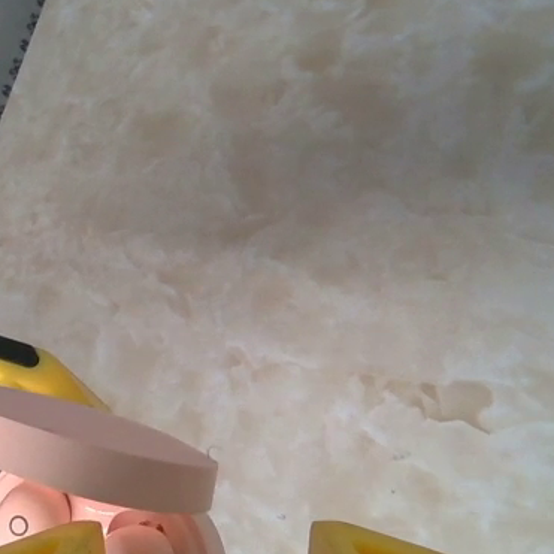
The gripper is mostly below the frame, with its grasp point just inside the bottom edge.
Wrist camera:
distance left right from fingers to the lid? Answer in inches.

Estimate: 0.8 inches to the left.

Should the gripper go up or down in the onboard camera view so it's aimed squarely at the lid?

Nudge it up.

